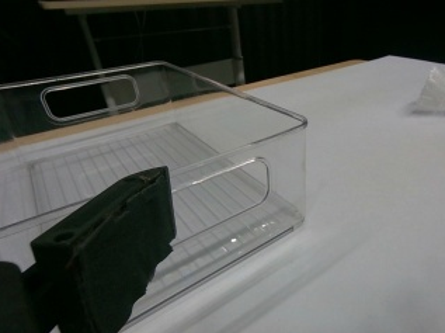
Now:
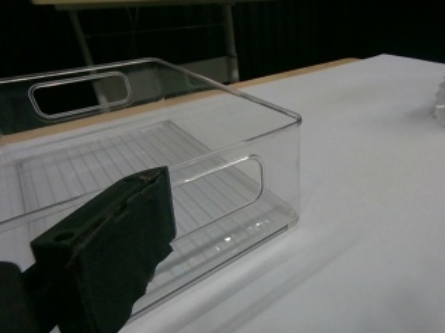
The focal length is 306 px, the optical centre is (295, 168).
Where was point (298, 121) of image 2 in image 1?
[303, 124]
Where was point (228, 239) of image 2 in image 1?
[233, 240]
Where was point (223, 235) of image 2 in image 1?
[230, 236]
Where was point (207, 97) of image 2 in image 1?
[213, 100]
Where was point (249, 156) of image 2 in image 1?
[255, 159]
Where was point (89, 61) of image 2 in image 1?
[97, 65]
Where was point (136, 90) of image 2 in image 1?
[144, 93]
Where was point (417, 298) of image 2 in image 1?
[423, 300]
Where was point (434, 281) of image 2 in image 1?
[440, 283]
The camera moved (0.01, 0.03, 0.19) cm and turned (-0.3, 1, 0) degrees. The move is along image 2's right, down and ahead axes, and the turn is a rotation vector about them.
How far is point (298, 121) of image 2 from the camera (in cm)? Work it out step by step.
Match in image 1: (303, 124)
Lens distortion: small
Corrected for the turn = (303, 124) rotated by (0.3, -1, 0) degrees = (298, 122)
Parallax in y = 122 - 121 = 1 px, too small to triangulate
Depth by eye ≈ 17.4 cm
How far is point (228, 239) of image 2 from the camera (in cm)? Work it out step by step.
Match in image 1: (233, 240)
Lens distortion: small
Corrected for the turn = (233, 240) rotated by (0.3, -1, 0) degrees = (227, 239)
Parallax in x = 227 - 228 = -1 px, too small to triangulate
Depth by eye ≈ 17.7 cm
